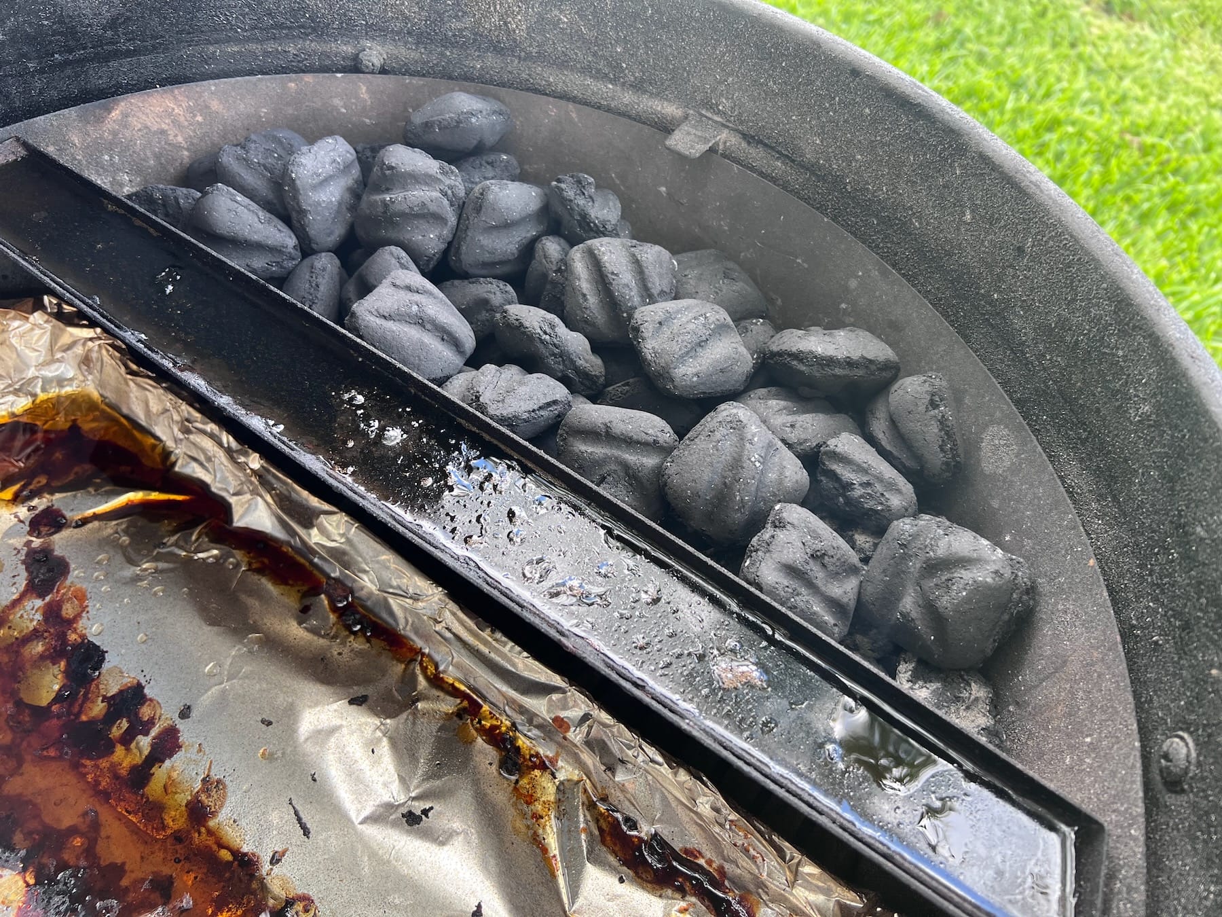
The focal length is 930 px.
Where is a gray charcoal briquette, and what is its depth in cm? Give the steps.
Pixel: (943, 592)
Endpoints: (865, 570), (1029, 613)
Span in pixels = √((1029 - 865)² + (613 - 570)²) = 170 px
Physical span ≈ 5.4 cm
Distance from the camera = focal length · physical span / span in pixels = 930 · 5.4 / 170 = 29.5 cm
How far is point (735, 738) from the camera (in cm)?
22.8
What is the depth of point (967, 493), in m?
0.342
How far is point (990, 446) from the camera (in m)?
0.333
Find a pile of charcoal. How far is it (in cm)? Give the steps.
Pixel: (627, 368)
Endpoints: (242, 142), (1030, 600)
Span in pixels = √((1030 - 242)² + (600 - 142)²) = 911 px
Physical span ≈ 35.7 cm
Distance from the camera = focal length · physical span / span in pixels = 930 · 35.7 / 911 = 36.4 cm
